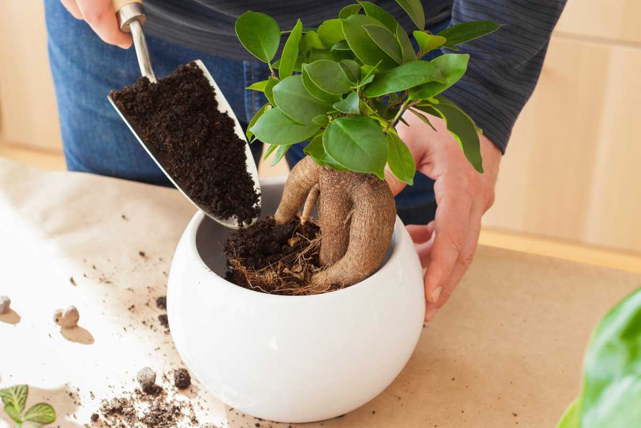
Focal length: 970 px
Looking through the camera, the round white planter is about 0.784 m away.
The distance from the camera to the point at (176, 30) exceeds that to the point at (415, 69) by 0.501 m.
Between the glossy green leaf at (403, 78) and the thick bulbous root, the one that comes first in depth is the glossy green leaf.
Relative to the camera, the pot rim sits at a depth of 0.791 m.
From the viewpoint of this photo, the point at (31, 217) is 1.131 m away.
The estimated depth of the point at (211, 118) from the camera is 0.990 m.
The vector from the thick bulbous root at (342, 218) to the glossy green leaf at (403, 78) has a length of 0.178 m.
